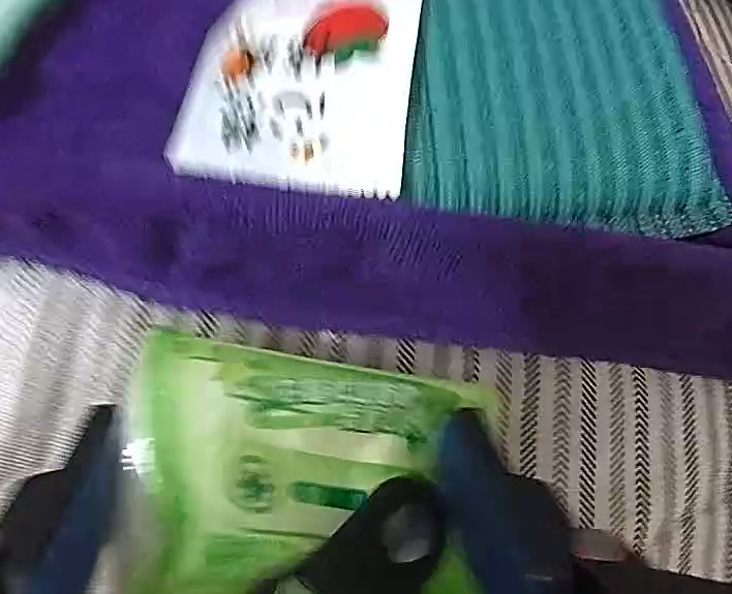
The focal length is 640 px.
From the camera's point of view, which is nearer: point x=404, y=367 or the light green tissue pack at x=302, y=472? Format: JSON
Answer: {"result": "light green tissue pack at x=302, y=472"}
From the camera's point of view, which is nearer: point x=546, y=529 or the purple towel at x=168, y=215? Format: JSON
Answer: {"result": "point x=546, y=529"}
From the camera's point of view, which is nearer: point x=383, y=507 or point x=543, y=121? Format: JSON
Answer: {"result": "point x=383, y=507"}
From the camera's point of view, which is nearer: point x=330, y=593 or point x=606, y=241? Format: JSON
Answer: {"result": "point x=330, y=593"}
